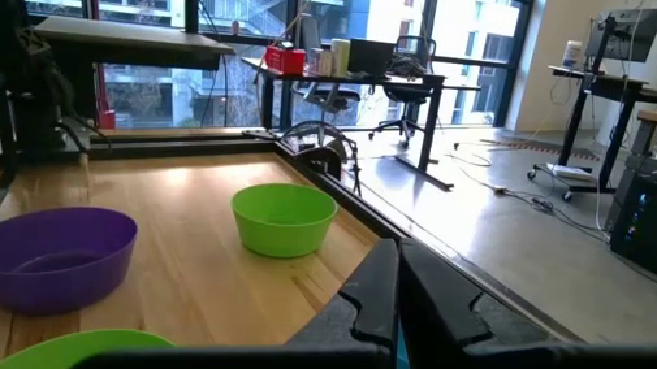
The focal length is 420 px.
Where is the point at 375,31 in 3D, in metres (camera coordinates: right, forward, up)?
(0.468, 4.129, 1.510)

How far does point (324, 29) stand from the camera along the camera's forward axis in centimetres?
388.6

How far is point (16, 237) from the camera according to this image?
1.276ft

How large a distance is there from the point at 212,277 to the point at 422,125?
4.201 metres

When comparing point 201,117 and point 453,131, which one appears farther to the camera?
point 453,131

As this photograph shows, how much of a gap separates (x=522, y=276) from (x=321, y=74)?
160.8cm

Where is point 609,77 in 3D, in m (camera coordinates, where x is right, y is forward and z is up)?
(2.141, 3.033, 0.819)

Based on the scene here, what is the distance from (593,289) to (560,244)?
1.595 feet

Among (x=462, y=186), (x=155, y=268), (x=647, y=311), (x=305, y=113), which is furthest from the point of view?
(x=305, y=113)

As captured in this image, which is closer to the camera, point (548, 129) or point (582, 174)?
point (582, 174)

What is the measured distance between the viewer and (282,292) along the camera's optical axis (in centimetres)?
40.2

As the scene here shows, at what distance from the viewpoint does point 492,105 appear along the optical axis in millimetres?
5211

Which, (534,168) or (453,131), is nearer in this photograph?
(534,168)

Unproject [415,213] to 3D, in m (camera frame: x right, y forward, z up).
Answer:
(0.583, 2.768, -0.194)

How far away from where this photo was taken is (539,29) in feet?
15.339

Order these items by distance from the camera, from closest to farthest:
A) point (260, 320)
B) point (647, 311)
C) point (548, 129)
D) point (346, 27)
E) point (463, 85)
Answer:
1. point (260, 320)
2. point (647, 311)
3. point (346, 27)
4. point (463, 85)
5. point (548, 129)

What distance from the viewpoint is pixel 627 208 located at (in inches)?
97.77

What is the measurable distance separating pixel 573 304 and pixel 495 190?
58.92 inches

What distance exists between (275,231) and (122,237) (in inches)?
5.62

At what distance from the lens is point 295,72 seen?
2.482m

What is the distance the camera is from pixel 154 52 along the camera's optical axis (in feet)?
3.693

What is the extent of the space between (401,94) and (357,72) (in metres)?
0.801

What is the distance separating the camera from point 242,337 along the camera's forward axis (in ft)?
1.122
